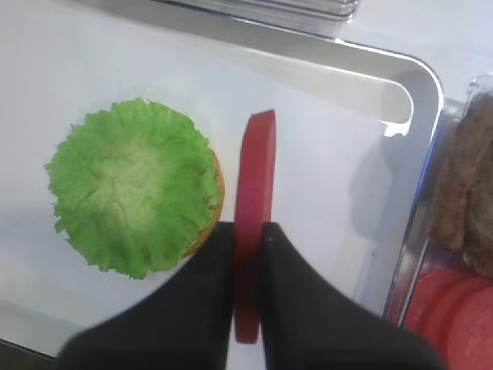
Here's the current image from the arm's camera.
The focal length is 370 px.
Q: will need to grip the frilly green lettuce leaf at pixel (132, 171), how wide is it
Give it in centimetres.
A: About 11.4 centimetres
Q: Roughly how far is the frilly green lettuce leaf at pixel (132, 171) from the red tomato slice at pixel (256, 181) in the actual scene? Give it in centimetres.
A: About 16.6 centimetres
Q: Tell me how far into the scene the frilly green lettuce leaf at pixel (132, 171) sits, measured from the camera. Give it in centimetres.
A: About 25.4 centimetres
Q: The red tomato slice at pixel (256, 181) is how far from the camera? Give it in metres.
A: About 0.108 metres
